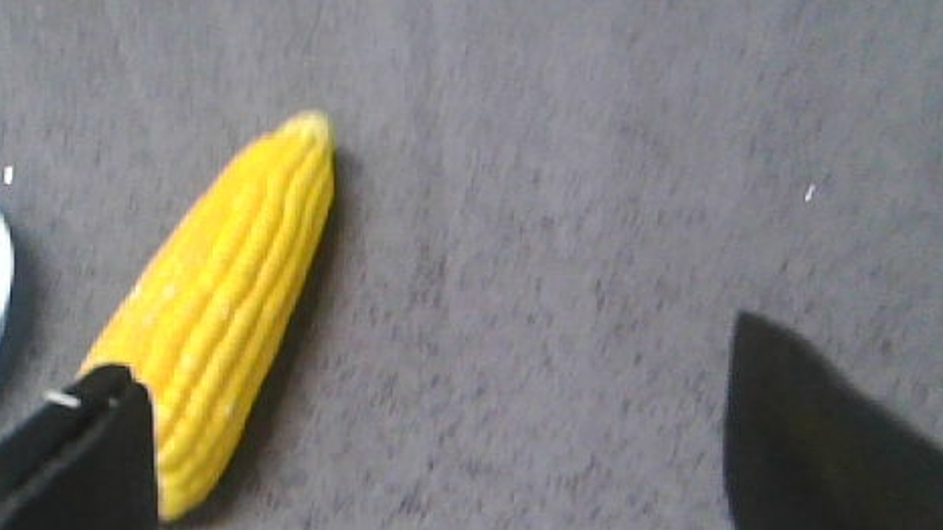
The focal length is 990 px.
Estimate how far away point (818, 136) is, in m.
0.42
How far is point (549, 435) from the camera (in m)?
0.32
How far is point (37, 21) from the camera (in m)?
0.53
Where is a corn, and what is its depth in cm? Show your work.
Location: (197, 330)
Edges: (147, 268), (282, 336)
Span in the image = √((282 - 147)² + (336 - 268)²) = 151 px
Physical span ≈ 4.9 cm
Distance from the camera = focal length · physical span / span in the image = 990 · 4.9 / 151 = 32.1 cm
